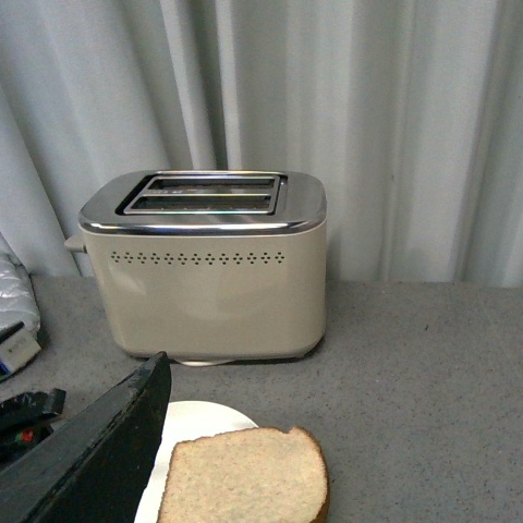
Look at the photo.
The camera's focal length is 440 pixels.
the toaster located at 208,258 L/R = left
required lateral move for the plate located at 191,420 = left
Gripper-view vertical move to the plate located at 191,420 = down
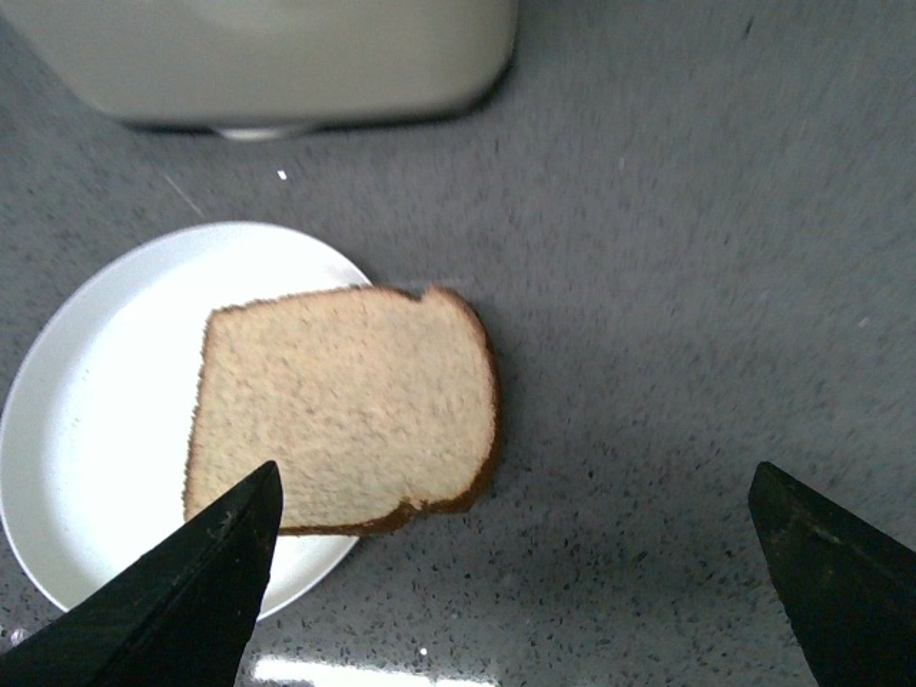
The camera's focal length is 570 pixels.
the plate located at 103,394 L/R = left
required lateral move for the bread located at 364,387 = left
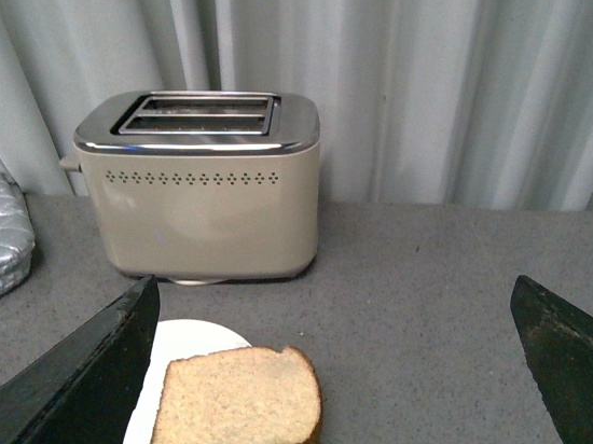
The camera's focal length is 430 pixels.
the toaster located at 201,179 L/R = left
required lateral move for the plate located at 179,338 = left
